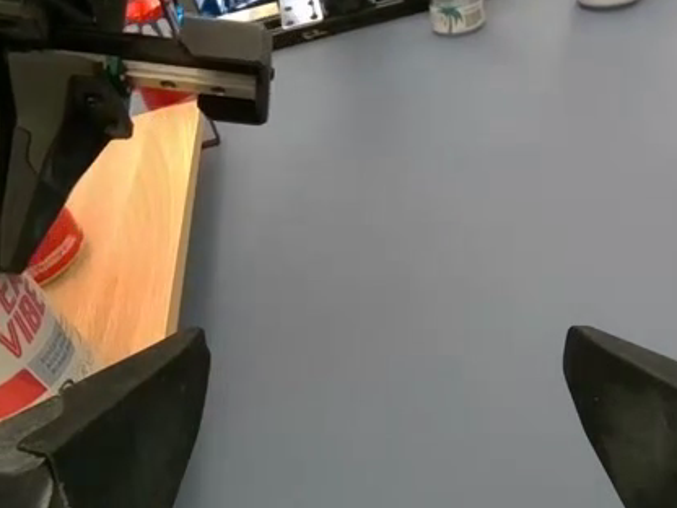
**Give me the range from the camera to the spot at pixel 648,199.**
~36.6 centimetres

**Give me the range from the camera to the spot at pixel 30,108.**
~19.4 centimetres

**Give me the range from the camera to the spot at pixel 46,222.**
~20.2 centimetres

